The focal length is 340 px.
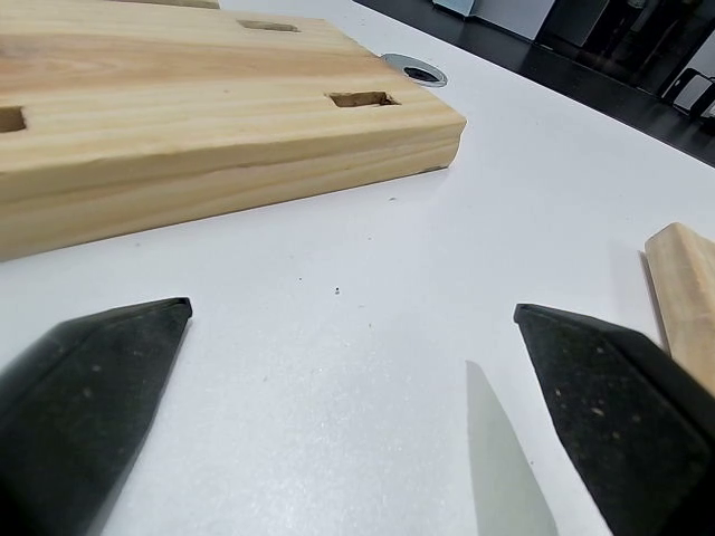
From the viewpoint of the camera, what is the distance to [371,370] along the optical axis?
106 mm

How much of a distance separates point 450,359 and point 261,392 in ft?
0.202

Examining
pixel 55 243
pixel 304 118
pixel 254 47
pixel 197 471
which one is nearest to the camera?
pixel 197 471

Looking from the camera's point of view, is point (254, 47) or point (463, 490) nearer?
point (463, 490)

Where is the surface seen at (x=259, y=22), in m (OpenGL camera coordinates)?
(-0.059, 0.162, -0.207)

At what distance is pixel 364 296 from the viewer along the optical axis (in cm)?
12.4

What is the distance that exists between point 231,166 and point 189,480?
0.328 ft

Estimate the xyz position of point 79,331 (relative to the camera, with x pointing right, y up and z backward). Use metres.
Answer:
(-0.052, -0.008, -0.064)

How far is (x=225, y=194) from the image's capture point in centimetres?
13.0

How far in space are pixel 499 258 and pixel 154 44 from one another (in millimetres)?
186

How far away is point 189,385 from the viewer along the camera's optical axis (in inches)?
3.59

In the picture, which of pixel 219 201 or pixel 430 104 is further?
pixel 430 104

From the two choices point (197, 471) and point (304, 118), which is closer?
point (197, 471)

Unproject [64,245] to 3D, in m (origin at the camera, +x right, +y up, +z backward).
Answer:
(-0.095, 0.014, -0.110)

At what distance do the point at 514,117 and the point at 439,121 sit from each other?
14.2 cm

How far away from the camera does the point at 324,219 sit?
0.482 ft

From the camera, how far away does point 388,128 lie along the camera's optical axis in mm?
154

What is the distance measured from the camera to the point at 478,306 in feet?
0.431

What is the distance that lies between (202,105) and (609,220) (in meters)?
0.219

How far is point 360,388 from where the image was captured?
10.1 centimetres

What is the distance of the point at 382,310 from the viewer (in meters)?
0.121

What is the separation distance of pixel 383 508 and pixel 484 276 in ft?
0.317

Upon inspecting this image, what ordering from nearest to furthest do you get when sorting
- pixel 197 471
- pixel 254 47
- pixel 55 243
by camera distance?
pixel 197 471 → pixel 55 243 → pixel 254 47
